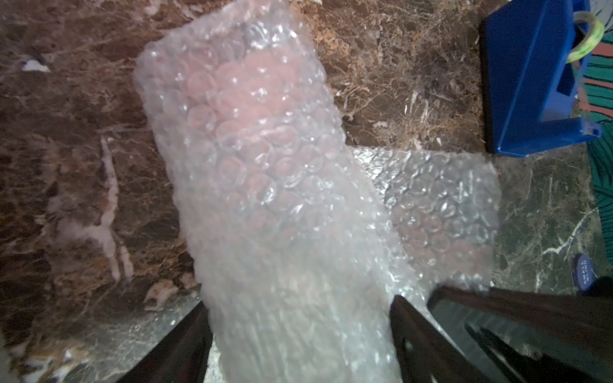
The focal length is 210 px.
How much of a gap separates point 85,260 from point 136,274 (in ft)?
0.08

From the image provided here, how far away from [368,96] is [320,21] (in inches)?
2.65

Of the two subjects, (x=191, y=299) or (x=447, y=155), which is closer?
(x=191, y=299)

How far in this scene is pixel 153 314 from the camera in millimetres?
116

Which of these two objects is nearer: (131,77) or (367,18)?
(131,77)

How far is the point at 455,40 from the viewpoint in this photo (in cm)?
23.4

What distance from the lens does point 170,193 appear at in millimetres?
124

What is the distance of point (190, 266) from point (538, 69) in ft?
1.11

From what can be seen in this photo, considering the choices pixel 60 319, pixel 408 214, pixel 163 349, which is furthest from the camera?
pixel 408 214

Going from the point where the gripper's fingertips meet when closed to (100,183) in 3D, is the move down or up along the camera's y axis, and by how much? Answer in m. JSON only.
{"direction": "up", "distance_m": 0.052}

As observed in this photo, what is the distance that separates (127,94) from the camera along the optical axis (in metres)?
0.12

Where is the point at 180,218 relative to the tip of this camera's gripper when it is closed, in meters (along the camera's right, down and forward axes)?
(-0.069, -0.033, 0.026)

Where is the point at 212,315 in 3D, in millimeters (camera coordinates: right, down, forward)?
(-38, 52, 92)

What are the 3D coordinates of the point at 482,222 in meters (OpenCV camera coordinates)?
(0.193, 0.037, 0.228)

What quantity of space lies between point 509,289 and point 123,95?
0.38 meters

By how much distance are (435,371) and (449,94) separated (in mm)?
240

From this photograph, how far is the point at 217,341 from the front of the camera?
8.9 centimetres

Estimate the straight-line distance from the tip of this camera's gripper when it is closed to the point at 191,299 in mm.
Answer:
70

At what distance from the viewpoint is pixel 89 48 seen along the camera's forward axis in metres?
0.11

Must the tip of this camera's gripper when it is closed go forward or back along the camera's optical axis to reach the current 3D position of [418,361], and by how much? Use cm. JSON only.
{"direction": "back", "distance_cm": 1.8}

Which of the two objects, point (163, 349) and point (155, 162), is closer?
point (163, 349)

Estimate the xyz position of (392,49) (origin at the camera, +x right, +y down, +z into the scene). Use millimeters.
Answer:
(84, -117, 197)

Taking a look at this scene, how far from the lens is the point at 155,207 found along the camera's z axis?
120 millimetres

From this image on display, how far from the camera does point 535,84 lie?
0.679 ft

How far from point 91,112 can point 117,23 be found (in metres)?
0.05

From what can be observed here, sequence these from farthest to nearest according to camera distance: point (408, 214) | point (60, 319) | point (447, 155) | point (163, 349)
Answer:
point (447, 155) → point (408, 214) → point (60, 319) → point (163, 349)

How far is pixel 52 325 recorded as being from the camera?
0.10 metres
